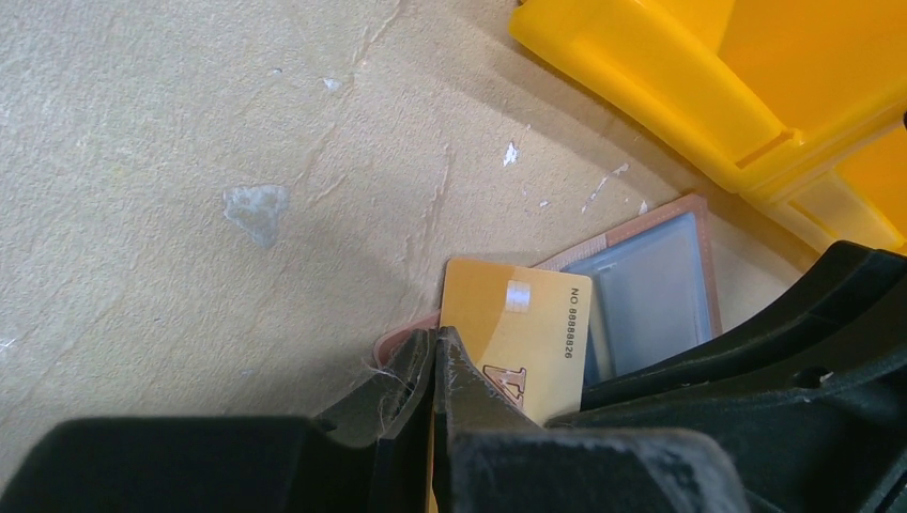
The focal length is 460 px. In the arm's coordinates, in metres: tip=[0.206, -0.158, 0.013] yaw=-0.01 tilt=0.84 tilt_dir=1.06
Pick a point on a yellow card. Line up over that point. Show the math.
Yellow card: pixel (515, 309)
Going straight down, the gripper lands at: (425, 332)
Error right in the picture ≈ 0.027 m
Error up in the picture ≈ 0.007 m
Picture right, in the arm's axes = (cos(yaw), sin(yaw)) = (cos(-0.01), sin(-0.01)) = (1.000, -0.010)
Picture up, in the arm's axes = (-sin(yaw), cos(yaw)) = (0.010, 1.000)
Move = error right * picture right + error up * picture up = 0.027 * (1.000, -0.010) + 0.007 * (0.010, 1.000) = (0.027, 0.007) m
New position = tip + move = (0.206, -0.158) + (0.027, 0.007) = (0.233, -0.151) m
Length of the move = sqrt(0.027^2 + 0.007^2) = 0.028 m
Lined up before moving (within 0.02 m)? 0.028 >= 0.02, so no
